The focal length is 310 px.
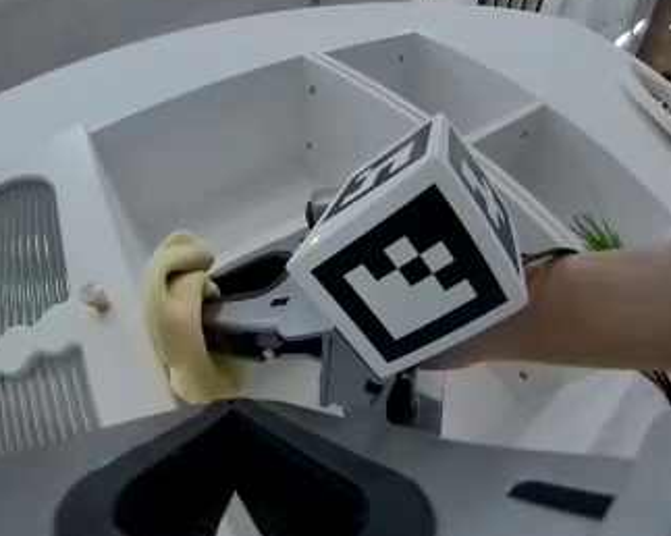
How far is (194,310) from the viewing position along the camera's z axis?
16.5 centimetres

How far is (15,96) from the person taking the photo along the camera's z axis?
90.8 cm

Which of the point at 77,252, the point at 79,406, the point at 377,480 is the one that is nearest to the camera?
the point at 377,480

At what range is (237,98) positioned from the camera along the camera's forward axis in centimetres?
46.3

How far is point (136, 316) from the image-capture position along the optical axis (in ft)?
0.695

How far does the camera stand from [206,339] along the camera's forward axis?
0.589 ft

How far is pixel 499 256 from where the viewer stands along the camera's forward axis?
0.108 metres

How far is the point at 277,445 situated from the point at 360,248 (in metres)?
0.067

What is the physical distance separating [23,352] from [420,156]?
0.306 meters

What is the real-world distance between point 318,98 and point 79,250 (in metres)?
0.468

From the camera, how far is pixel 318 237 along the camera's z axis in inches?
4.57

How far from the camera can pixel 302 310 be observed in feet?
0.489

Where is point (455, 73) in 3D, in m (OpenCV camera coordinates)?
(0.268, -0.381, 0.596)

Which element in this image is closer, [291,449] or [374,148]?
[291,449]

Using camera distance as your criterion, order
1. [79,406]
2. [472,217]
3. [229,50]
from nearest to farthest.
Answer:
[472,217] < [79,406] < [229,50]

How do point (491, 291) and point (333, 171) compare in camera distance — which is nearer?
point (491, 291)

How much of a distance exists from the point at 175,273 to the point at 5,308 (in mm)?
214

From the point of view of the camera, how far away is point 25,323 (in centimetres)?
18.9

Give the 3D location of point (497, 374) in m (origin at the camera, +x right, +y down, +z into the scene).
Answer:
(0.258, 0.165, 0.496)

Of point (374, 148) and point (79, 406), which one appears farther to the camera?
point (374, 148)

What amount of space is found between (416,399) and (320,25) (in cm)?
139.6

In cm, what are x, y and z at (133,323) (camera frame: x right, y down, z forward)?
(-15.3, 4.7, 20.9)

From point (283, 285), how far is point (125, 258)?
175 millimetres
